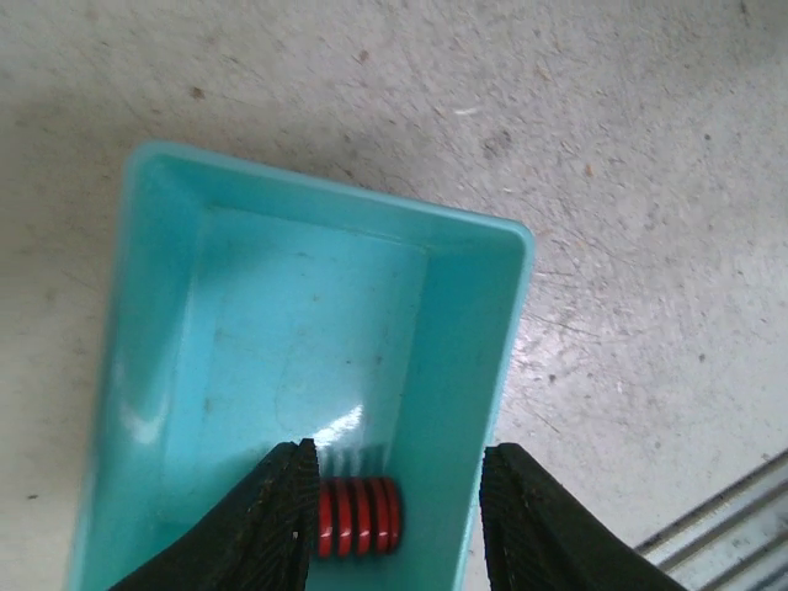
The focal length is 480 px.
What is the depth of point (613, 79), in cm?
21.7
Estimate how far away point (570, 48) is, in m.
0.210
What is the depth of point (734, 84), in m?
0.234
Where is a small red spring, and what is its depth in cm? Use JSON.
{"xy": [360, 517], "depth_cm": 17.9}
